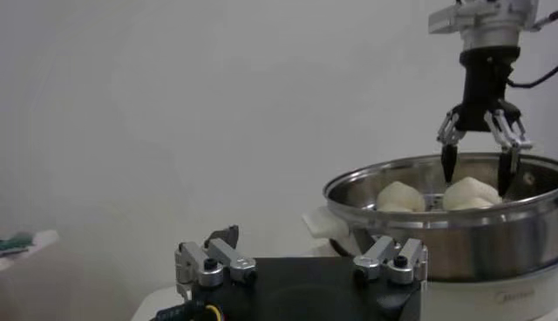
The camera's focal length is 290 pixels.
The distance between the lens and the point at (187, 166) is 25.9 in.
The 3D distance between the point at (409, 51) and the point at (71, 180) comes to 32.9 in.
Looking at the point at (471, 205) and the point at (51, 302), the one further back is the point at (51, 302).
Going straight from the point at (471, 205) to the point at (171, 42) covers 24.7 in.
